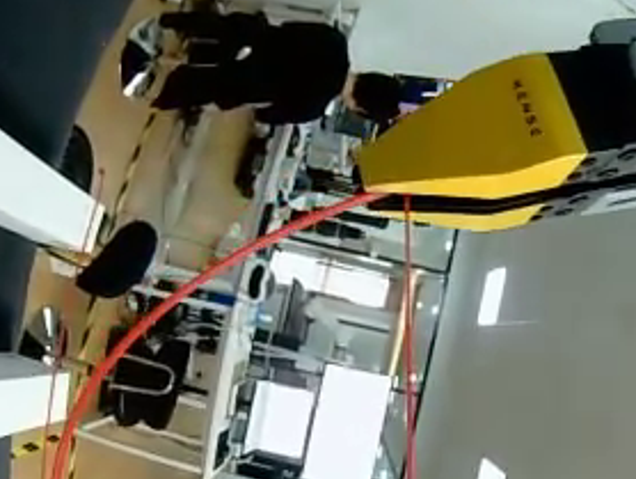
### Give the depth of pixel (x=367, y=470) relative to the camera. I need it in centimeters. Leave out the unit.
215

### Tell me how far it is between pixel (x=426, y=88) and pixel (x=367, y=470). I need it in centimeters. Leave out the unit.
205

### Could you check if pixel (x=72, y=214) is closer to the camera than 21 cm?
no

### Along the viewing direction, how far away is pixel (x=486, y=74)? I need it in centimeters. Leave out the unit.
10

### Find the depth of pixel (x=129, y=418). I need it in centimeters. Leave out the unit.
155

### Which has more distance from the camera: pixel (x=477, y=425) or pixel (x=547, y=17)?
pixel (x=477, y=425)

